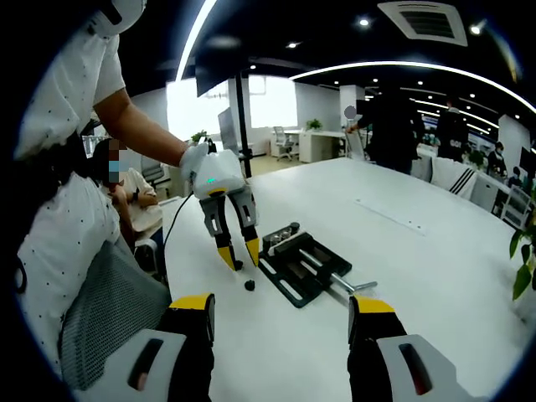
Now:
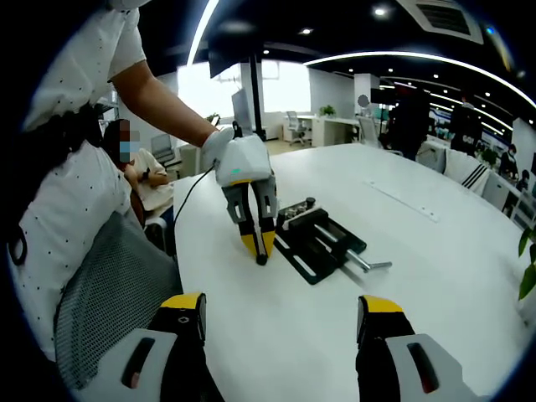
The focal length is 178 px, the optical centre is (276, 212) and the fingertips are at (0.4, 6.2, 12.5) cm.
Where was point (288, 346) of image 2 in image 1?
[278, 365]
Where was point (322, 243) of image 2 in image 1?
[308, 267]
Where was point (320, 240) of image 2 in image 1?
[305, 264]
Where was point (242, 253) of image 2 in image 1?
[230, 278]
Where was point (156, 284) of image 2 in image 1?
[149, 308]
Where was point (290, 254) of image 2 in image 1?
[276, 279]
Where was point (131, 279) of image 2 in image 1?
[125, 305]
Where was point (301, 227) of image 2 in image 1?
[286, 252]
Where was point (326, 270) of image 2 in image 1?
[312, 294]
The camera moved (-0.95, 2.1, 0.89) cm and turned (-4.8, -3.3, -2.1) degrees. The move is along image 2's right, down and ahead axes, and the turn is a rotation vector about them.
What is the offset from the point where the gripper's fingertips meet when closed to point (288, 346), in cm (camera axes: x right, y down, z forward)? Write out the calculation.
In image 1: (278, 365)
Lens distortion: too large to triangulate
Depth ≈ 17.4 cm
Right of the camera ≈ 1.5 cm
Down from the camera ≈ 16.5 cm
From the fingertips = (right, down, depth) - fingertips = (1.5, 16.5, 17.4) - (0.4, 6.2, 12.5) = (1.1, 10.3, 4.9) cm
Would closing now pinch that exact spot? no
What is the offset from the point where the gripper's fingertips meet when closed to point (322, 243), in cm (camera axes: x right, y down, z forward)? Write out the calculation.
In image 1: (308, 267)
Lens distortion: too large to triangulate
Depth ≈ 29.8 cm
Right of the camera ≈ 8.1 cm
Down from the camera ≈ 5.3 cm
From the fingertips = (right, down, depth) - fingertips = (8.1, 5.3, 29.8) - (0.4, 6.2, 12.5) = (7.7, -0.9, 17.3) cm
Would closing now pinch that exact spot? no
